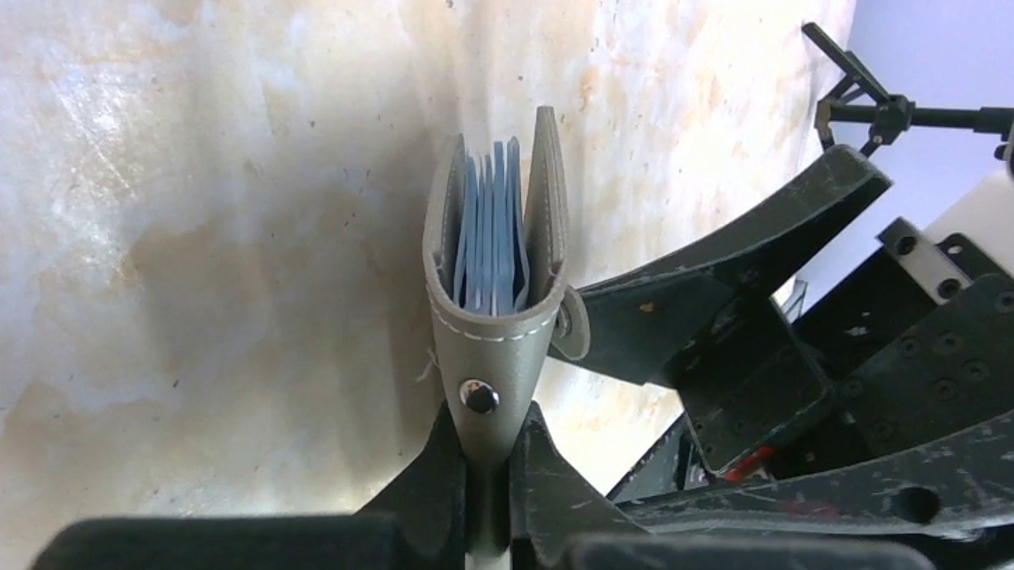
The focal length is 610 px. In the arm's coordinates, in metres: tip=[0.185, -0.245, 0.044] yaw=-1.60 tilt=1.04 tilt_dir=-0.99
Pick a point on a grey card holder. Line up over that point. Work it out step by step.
Grey card holder: at (495, 245)
Spot straight below the gripper: (395, 381)
Gap right in the picture: about -0.018 m, ignoring height (the point only appears right of the landing spot because of the viewpoint)
Gap up in the picture: about 0.047 m
Picture right, in the arm's axes = (cos(yaw), sin(yaw)) = (cos(-1.60), sin(-1.60)) = (-0.029, -1.000)
Picture up, in the arm's axes = (-sin(yaw), cos(yaw)) = (1.000, -0.029)
Move = gap right * picture right + gap up * picture up = -0.018 * (-0.029, -1.000) + 0.047 * (1.000, -0.029) = (0.048, 0.017) m
Target = tip + move = (0.185, -0.245) + (0.048, 0.017) = (0.233, -0.228) m
Distance to move = sqrt(0.048^2 + 0.017^2) = 0.051 m
Already lined up (within 0.02 m)? 0.051 >= 0.02, so no
